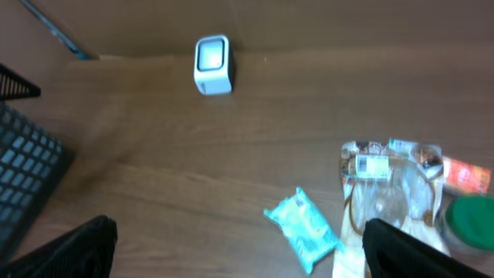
left or right for the green ribbed lid
Answer:
Right
How far in the gripper's pointing direction does the green ribbed lid lie beyond the fingertips? No need to be exact. Write numbers in words.
Answer:
Seventeen centimetres
Is the separation between the orange packet at [467, 177] and the tool tip below 30 centimetres? Return a boolean.
Answer:
False
How far is the teal packet at [297, 216] from the end of the gripper fingers? No need to be exact. Write numbers in words.
Answer:
Thirty-five centimetres
